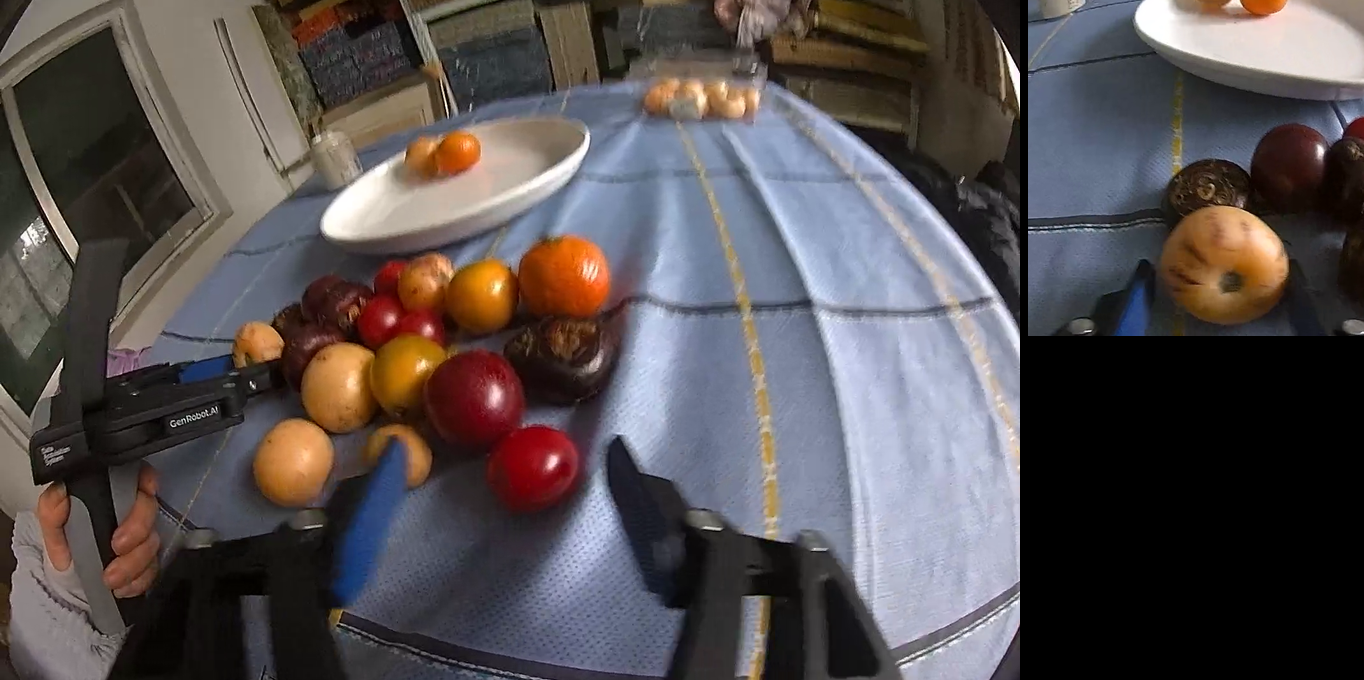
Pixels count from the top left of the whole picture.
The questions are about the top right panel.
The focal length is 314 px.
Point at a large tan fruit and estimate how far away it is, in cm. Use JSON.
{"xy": [1224, 265], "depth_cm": 9.8}
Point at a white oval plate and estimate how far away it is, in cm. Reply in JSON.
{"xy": [1320, 65], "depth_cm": 22.7}
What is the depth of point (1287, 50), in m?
0.240
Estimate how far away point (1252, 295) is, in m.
0.101
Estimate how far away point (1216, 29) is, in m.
0.261
